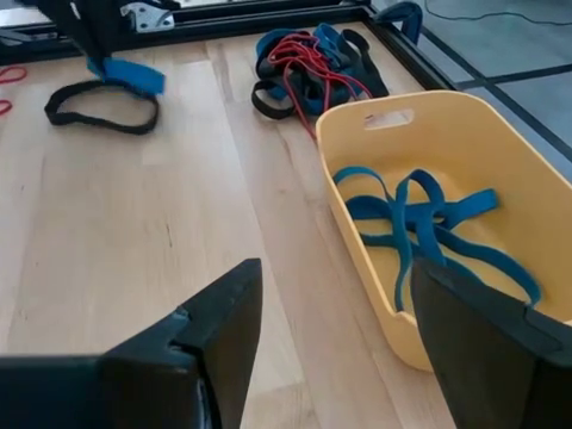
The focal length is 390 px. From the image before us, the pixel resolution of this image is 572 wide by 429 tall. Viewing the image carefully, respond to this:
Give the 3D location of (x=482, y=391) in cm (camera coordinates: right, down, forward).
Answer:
(3.6, 3.3, 7.1)

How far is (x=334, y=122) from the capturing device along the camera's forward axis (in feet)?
0.997

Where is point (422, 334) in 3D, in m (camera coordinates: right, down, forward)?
(0.034, 0.030, 0.096)

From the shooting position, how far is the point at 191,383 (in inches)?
2.23

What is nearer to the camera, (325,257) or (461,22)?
(325,257)

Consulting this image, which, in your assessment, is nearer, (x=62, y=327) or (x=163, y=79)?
(x=62, y=327)

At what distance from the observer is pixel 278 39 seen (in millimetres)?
491

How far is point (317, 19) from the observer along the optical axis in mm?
571

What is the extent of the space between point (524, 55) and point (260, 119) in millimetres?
2501

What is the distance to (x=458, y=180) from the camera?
0.340m

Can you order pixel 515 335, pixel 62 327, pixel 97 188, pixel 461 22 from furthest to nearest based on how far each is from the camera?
pixel 461 22 → pixel 97 188 → pixel 62 327 → pixel 515 335

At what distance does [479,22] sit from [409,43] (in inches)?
102.40

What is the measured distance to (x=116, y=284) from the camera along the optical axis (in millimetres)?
294

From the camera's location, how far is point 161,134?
41.2 cm

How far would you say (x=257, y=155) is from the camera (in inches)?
15.28

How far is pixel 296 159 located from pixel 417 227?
144 mm

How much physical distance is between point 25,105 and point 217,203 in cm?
28.5
